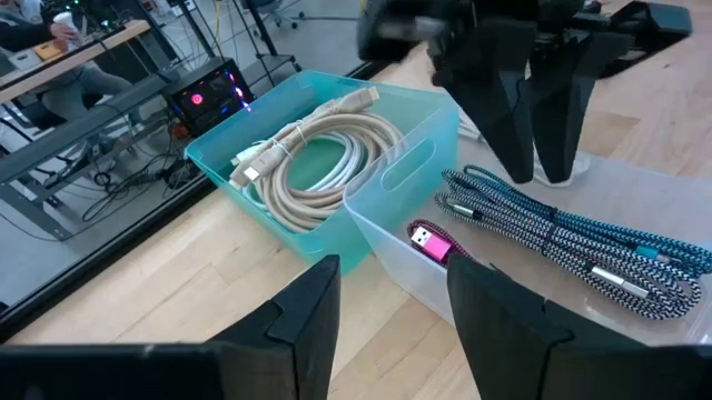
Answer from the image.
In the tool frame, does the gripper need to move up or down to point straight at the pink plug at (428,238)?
Down.
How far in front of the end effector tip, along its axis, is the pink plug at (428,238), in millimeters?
Around 145 millimeters.
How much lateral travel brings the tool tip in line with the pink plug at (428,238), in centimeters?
Right: 4.1 centimeters.
